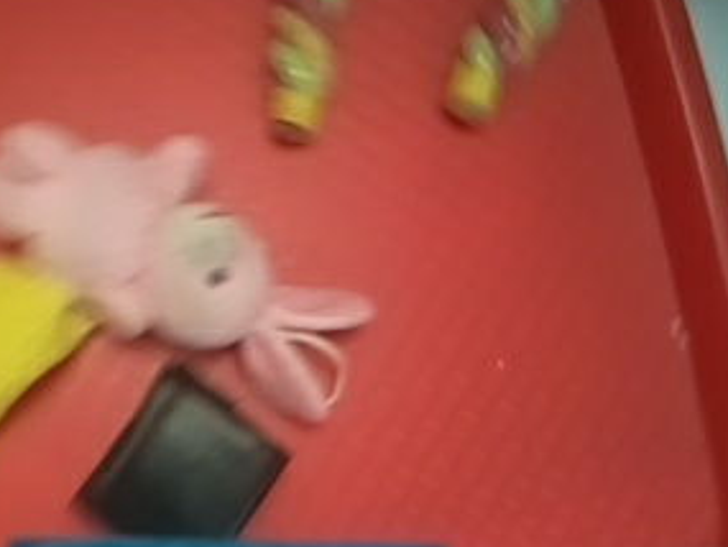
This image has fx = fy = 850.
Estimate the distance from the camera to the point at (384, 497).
9.4 in.
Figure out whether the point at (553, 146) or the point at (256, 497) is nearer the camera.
The point at (256, 497).
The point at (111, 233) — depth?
8.0 in.
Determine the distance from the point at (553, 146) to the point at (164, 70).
4.6 in.
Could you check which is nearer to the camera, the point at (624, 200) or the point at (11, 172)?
The point at (11, 172).
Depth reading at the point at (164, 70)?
9.6 in.
